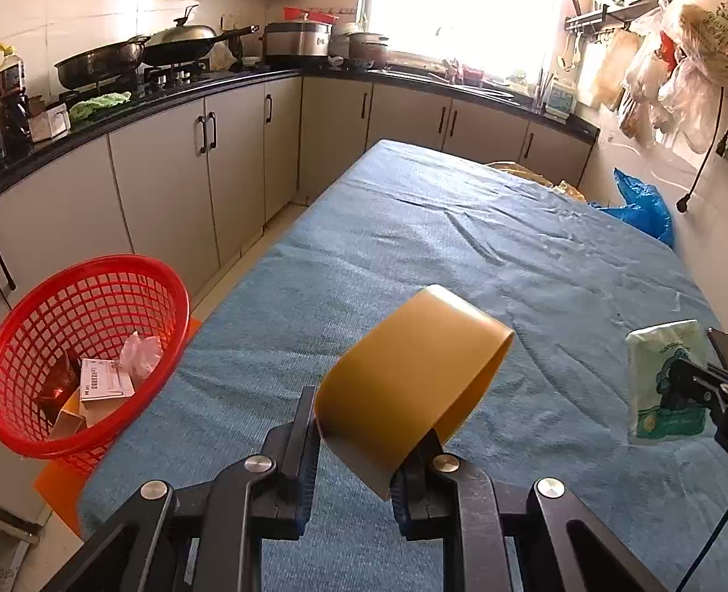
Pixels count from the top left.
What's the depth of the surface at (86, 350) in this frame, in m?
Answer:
0.283
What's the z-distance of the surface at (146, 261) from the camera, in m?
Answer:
0.270
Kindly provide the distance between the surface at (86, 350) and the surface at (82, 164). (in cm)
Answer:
54.2
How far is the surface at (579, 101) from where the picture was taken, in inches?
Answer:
55.1
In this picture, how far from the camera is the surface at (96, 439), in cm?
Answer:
14.3
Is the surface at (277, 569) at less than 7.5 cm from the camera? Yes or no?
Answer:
no
